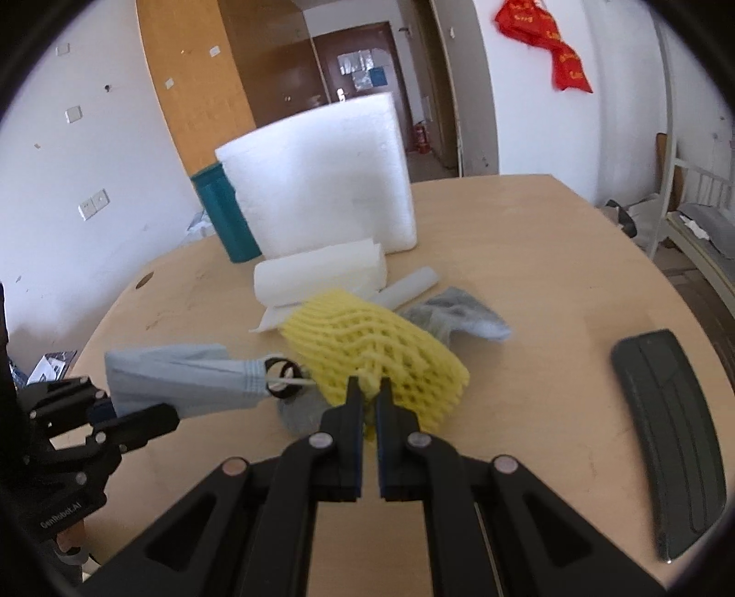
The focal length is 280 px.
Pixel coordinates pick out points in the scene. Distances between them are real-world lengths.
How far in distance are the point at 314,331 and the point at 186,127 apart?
1870 millimetres

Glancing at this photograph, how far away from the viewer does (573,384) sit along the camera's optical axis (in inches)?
5.61

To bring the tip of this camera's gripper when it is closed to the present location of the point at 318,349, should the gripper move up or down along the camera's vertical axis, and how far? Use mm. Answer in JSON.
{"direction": "up", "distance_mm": 19}

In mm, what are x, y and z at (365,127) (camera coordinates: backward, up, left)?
(-197, 153, 2)

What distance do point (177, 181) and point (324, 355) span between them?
1.857 metres

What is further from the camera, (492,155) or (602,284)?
(492,155)

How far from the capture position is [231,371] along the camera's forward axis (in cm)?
12.4

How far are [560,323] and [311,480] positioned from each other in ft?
0.656

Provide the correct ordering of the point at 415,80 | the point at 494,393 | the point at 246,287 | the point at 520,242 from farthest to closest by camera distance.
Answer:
the point at 415,80
the point at 246,287
the point at 520,242
the point at 494,393

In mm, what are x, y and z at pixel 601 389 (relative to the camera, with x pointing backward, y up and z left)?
(-131, -51, -152)

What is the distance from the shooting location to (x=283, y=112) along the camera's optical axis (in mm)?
1589

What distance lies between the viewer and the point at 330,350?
0.129 meters

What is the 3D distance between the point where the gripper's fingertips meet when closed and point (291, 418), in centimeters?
6.5

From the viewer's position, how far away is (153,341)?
0.939 feet

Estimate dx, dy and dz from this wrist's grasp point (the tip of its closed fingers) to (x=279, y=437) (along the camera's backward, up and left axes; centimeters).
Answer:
(-3.7, -4.6, 6.0)

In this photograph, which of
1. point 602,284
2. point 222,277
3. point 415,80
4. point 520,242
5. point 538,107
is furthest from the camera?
point 415,80

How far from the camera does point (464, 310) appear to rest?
167mm

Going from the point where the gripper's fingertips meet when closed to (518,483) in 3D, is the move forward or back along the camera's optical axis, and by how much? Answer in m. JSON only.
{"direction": "back", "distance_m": 0.072}

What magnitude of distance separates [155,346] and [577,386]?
42.5cm

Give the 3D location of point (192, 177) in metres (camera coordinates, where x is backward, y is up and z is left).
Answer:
(-0.283, 0.174, 0.228)

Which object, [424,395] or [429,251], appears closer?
[424,395]

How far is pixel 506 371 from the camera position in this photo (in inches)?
6.50

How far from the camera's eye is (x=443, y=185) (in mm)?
405

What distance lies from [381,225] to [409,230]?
3.0cm

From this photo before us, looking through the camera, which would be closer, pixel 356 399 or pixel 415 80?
pixel 356 399

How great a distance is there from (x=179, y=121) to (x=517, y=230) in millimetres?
1903

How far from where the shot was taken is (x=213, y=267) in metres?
0.388
